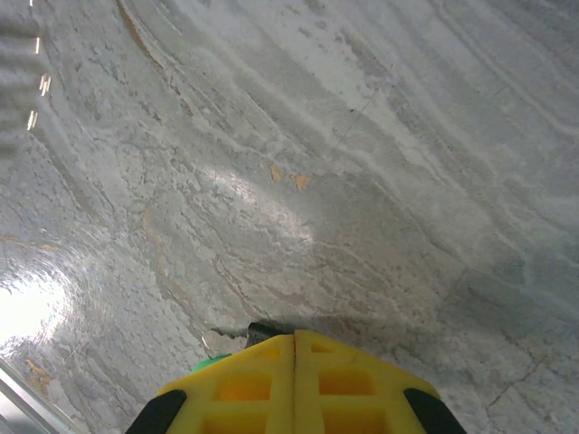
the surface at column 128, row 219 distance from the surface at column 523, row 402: 125 mm.
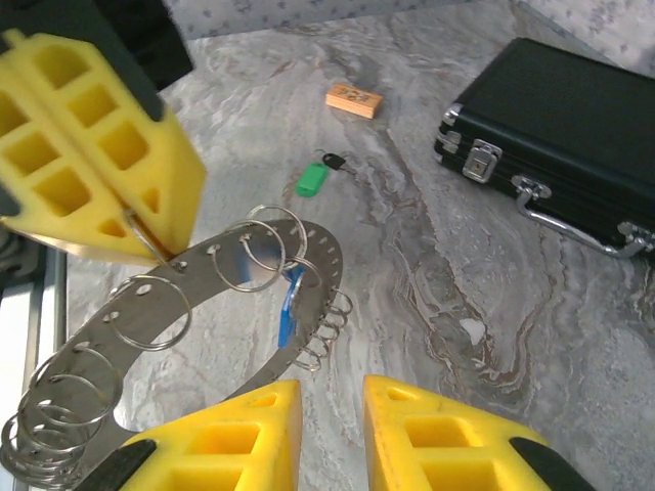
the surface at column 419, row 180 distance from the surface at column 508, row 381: 207 mm.
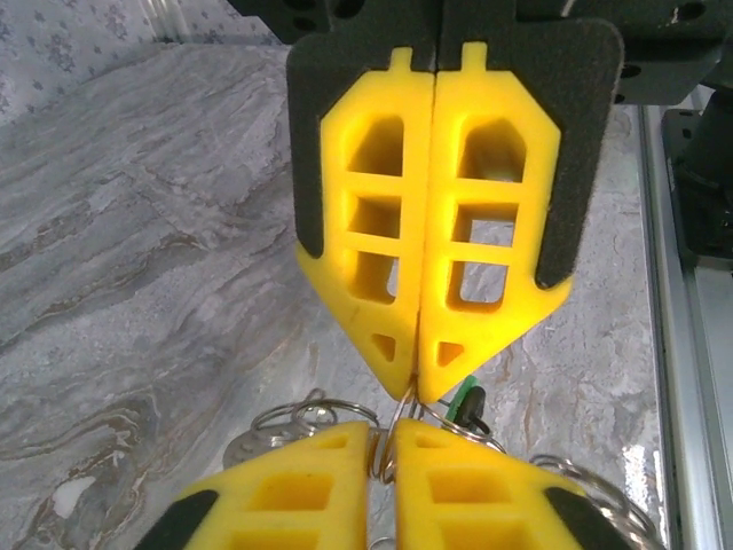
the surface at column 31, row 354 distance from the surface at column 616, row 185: 458 mm.
